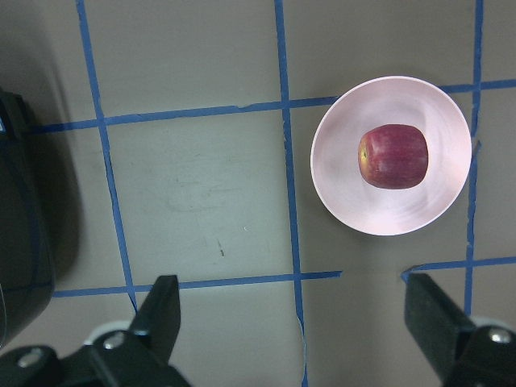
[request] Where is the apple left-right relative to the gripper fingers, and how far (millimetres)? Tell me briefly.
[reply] The TCP must translate sideways to align with the apple, by 122 mm right.
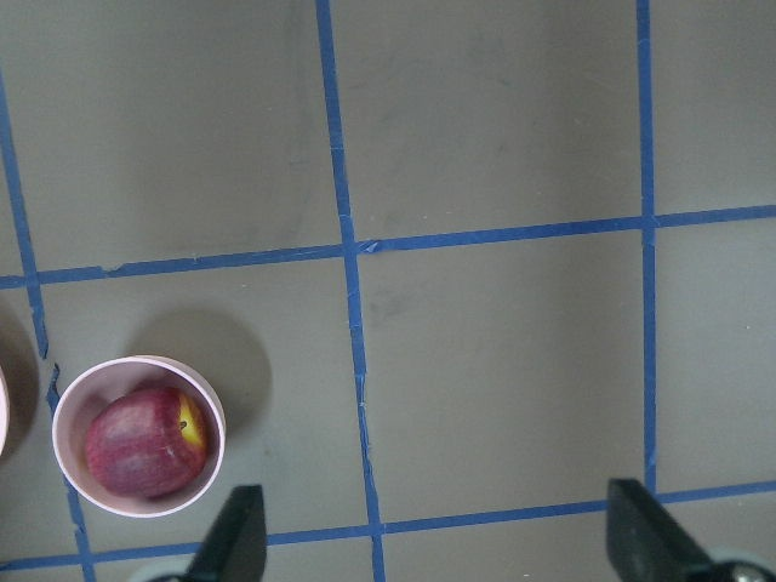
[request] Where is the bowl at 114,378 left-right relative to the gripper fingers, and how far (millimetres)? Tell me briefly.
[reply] The TCP must translate sideways to align with the bowl at 114,378, by 222 mm left.
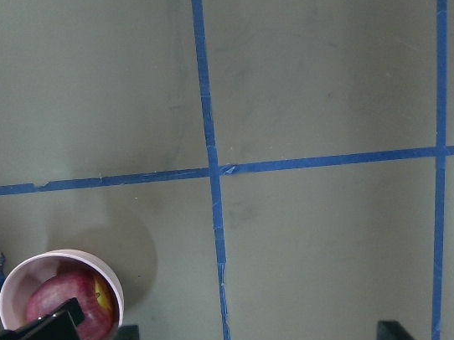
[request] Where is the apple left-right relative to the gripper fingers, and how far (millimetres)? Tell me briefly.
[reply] The TCP must translate sideways to align with the apple, by 152 mm left.
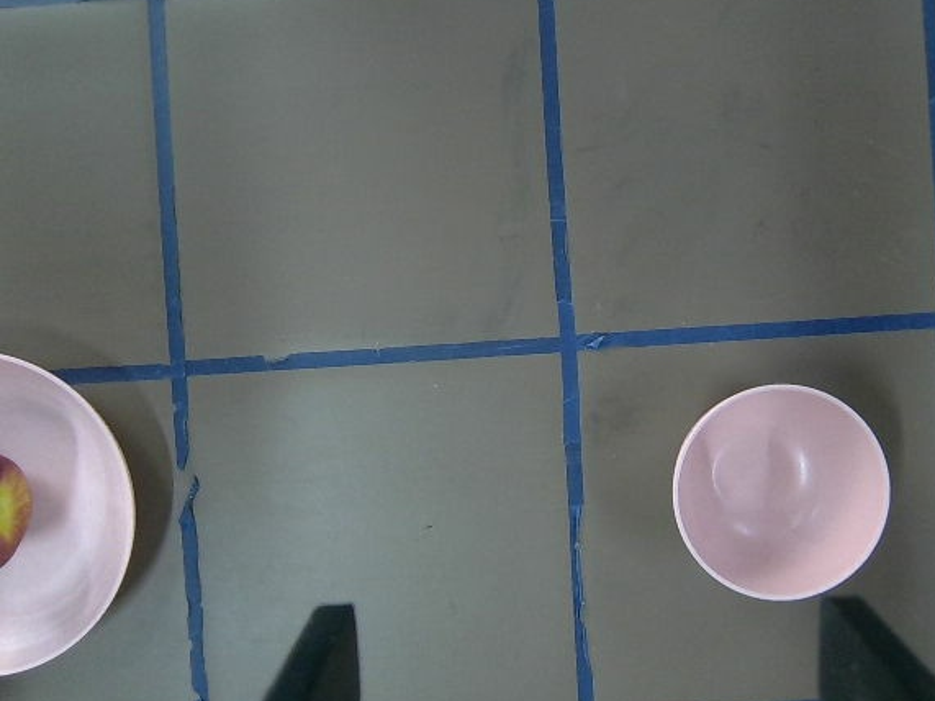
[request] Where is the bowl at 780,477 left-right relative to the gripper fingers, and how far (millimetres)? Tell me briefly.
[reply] The TCP must translate sideways to align with the bowl at 780,477, by 140 mm right.
